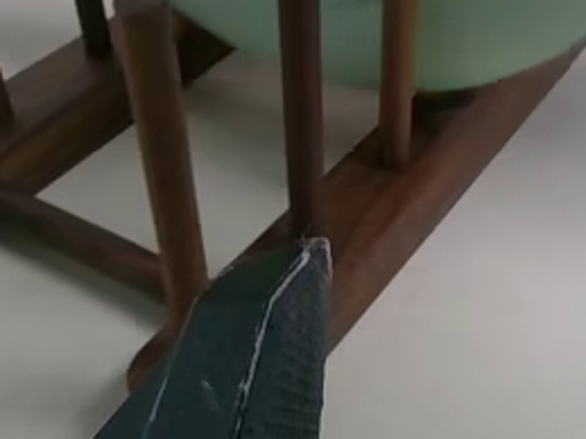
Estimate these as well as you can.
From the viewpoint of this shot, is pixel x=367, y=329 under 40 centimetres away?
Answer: yep
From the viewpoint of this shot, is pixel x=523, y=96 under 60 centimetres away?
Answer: yep
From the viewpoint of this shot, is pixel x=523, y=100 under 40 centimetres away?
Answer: yep
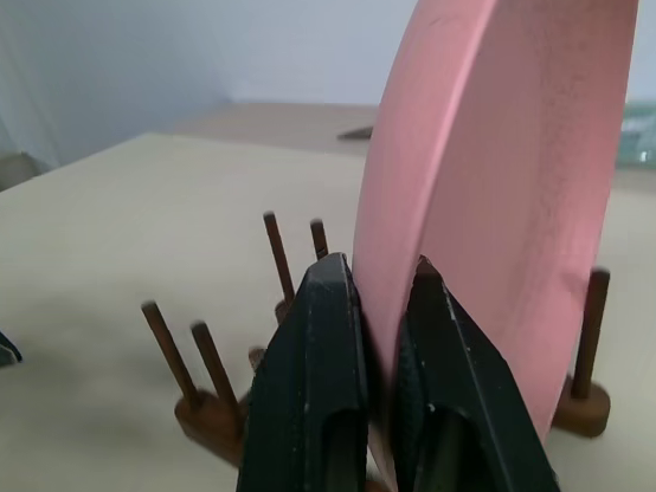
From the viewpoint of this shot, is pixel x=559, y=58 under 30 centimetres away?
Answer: yep
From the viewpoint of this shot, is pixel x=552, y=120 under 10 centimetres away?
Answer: nope
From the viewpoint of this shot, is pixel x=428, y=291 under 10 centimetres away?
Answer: yep
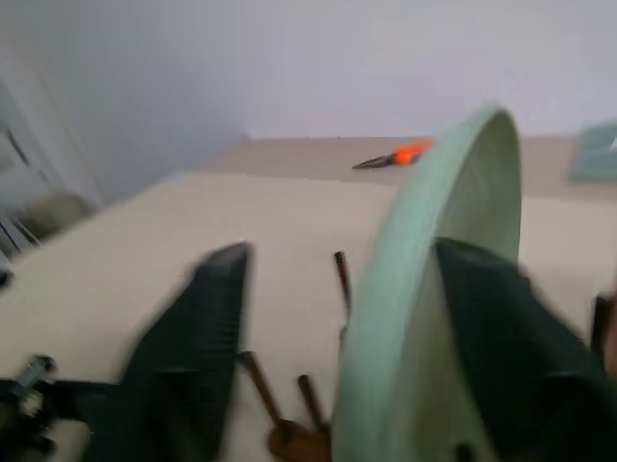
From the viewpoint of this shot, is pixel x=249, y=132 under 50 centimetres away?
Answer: nope
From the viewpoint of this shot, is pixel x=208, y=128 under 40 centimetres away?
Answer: nope
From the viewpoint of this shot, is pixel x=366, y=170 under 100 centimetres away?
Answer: yep
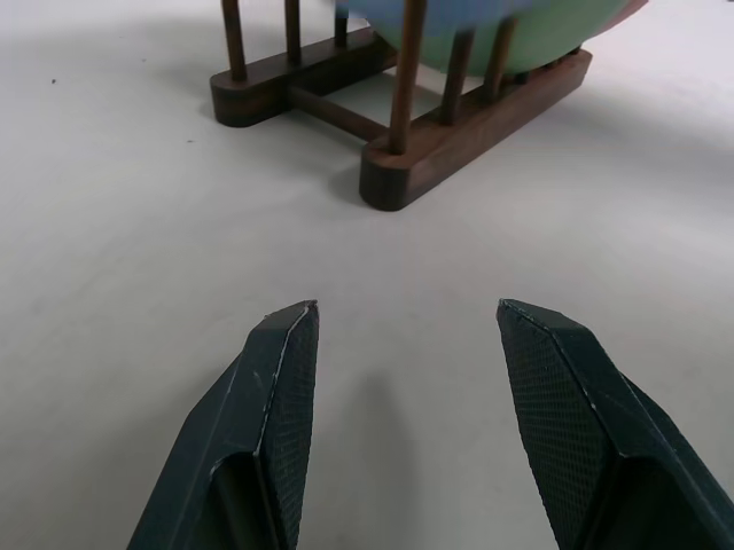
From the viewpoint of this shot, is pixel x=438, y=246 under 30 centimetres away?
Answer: yep
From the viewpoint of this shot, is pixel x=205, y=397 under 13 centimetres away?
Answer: yep
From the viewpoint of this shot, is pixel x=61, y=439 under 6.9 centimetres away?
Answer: nope
